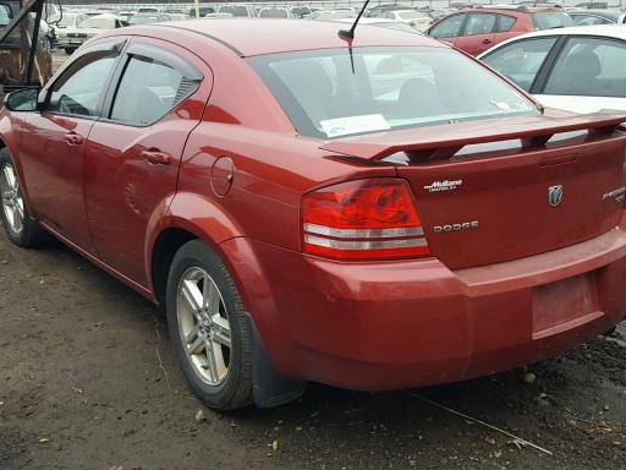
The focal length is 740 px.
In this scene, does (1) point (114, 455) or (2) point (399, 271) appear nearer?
(2) point (399, 271)

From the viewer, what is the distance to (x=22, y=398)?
349 centimetres

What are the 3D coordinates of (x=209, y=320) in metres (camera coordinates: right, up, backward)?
(-0.45, -0.37, -3.22)

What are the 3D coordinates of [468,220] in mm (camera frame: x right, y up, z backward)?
(554, 50, -2607)

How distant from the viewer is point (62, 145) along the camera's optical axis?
4.38 meters

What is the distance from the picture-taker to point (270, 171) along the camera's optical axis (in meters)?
2.76

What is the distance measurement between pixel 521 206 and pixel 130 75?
227cm

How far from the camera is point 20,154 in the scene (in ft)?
16.8

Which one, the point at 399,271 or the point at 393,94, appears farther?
the point at 393,94

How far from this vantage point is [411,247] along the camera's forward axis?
2.55m

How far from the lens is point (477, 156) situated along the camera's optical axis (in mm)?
2610

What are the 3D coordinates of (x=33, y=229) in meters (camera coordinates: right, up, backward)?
(-2.01, 0.04, -5.42)

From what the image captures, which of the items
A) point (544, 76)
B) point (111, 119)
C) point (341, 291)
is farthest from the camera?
point (544, 76)

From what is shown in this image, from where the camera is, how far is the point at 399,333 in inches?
98.9

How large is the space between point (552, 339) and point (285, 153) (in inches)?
48.1

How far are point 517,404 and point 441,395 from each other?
1.10 ft

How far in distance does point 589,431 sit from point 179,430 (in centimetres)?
171

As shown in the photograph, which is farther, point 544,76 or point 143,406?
point 544,76

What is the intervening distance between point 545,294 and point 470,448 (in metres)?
0.70

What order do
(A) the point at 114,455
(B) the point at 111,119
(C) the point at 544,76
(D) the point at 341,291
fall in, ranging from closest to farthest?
(D) the point at 341,291 → (A) the point at 114,455 → (B) the point at 111,119 → (C) the point at 544,76

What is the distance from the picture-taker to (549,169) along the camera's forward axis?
2726mm

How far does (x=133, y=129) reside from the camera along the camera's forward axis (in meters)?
3.73

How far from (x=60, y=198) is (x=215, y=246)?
1.95 meters
